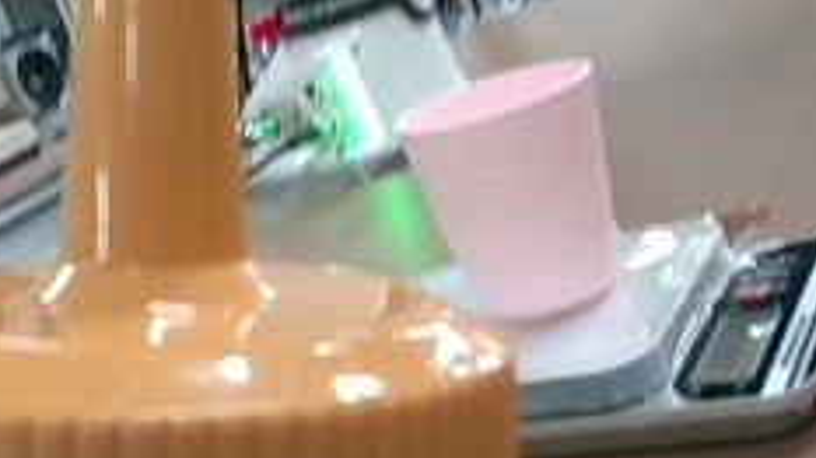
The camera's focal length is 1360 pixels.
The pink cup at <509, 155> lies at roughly 48.3 centimeters from the camera.
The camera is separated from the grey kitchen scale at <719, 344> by 47.5 centimeters.
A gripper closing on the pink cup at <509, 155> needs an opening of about 6.6 centimeters.
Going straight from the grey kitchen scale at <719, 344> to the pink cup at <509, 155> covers 9.9 centimeters.
